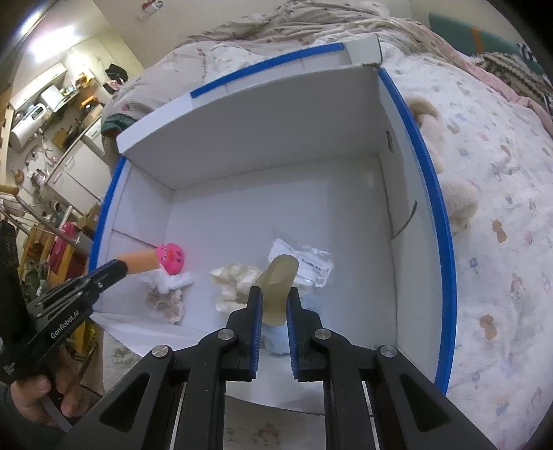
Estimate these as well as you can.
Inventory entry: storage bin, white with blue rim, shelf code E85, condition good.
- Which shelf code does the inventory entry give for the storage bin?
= The inventory entry gives the shelf code E85.
- What's the as-the-crow-flies distance from the pink toy near (171, 256) to point (148, 161), in mm? A rough figure will do. Digits only.
= 142
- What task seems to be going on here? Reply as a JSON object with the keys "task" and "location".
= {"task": "handling small items with grippers", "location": "a white bin with a blue rim"}
- I'd like the distance from the camera to point (142, 188). (Unit: mm) A rough figure will do. Digits only.
= 271
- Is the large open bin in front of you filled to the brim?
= No, most of the bin is empty.
- Estimate how far from the lens point (207, 229) is. (Unit: mm) A rough figure will do. Digits only.
= 279
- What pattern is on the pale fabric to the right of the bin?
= Scattered tan and grey-blue motifs
- Say the depth of the plastic bag near (304, 263). (Unit: mm) A rough figure will do. Digits only.
= 181
